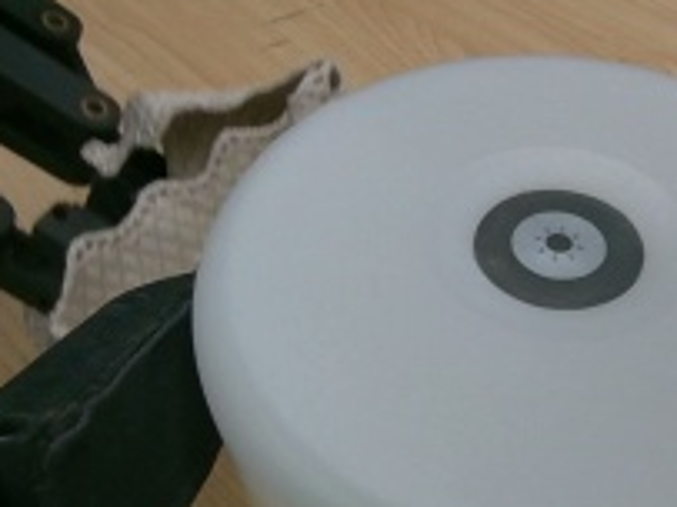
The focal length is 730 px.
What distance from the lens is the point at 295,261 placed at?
7.4 centimetres

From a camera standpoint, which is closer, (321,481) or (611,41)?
(321,481)

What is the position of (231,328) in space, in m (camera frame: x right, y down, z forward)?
(-0.009, 0.007, 0.070)

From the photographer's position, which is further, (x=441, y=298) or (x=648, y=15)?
(x=648, y=15)

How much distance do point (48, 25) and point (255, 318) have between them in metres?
0.115

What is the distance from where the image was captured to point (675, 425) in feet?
0.183

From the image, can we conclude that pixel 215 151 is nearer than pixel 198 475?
No

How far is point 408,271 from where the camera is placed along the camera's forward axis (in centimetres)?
7.1

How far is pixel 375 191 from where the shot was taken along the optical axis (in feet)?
0.262

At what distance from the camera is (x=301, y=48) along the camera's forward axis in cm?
34.9

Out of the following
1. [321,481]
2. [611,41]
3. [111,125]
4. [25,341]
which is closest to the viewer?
[321,481]

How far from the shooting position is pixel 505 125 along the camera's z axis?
84 millimetres

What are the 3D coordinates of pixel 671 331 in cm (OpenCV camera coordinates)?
(3.0, 0.7, 6.2)

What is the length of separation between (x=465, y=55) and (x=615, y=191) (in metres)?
0.274

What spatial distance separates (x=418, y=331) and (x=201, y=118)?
0.235 ft

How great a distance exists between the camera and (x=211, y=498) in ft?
0.633

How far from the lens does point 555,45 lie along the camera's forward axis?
334 millimetres

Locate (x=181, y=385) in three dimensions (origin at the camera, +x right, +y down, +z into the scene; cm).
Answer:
(-1.6, 1.4, 8.0)

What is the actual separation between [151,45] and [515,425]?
34.0 cm

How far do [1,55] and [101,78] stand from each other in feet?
0.674

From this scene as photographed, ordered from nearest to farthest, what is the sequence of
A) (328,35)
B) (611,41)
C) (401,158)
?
(401,158) → (611,41) → (328,35)

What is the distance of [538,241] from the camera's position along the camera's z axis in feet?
0.236
